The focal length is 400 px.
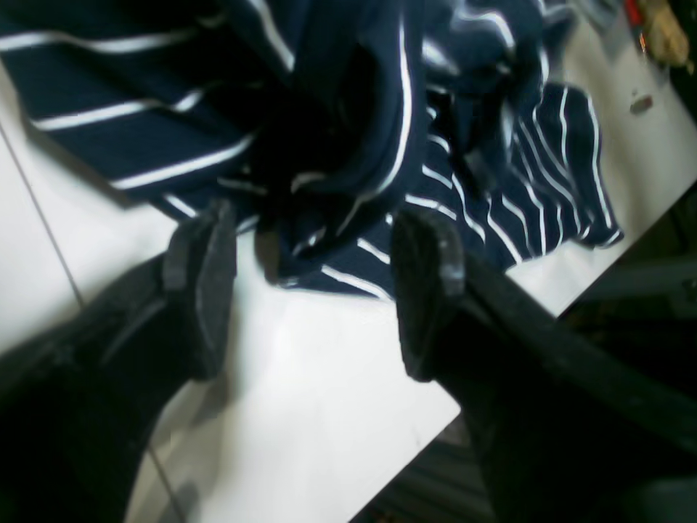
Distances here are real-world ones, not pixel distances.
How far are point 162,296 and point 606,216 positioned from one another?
38.8cm

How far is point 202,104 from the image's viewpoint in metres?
0.159

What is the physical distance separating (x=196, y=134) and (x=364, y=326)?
0.420 ft

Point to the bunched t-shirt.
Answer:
[353, 146]

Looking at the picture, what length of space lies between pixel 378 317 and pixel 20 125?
0.617 feet

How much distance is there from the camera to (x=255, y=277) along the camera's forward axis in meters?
0.190

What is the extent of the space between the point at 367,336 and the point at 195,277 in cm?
15.2

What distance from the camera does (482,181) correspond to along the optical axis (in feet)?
0.883

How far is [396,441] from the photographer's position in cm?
21.7

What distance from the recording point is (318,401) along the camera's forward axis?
197mm

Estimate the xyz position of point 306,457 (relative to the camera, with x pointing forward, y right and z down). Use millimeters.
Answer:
(188, -21, 95)

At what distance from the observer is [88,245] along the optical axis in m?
0.155

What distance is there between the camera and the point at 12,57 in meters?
0.130

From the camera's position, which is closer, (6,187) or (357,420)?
(6,187)

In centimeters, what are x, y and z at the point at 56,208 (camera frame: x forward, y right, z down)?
(15.1, -11.9, -2.1)

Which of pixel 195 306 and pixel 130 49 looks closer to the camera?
pixel 195 306

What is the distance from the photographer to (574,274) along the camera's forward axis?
0.344m

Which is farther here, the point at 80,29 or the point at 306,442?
the point at 306,442
